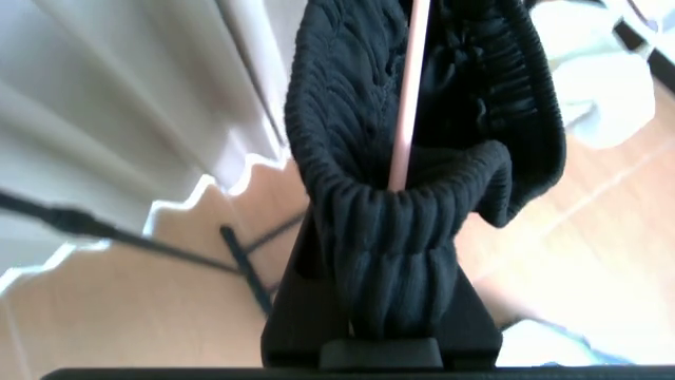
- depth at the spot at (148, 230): 128 centimetres
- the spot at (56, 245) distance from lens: 115 centimetres
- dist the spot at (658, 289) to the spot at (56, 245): 199 centimetres
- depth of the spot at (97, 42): 63 centimetres
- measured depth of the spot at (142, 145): 94 centimetres
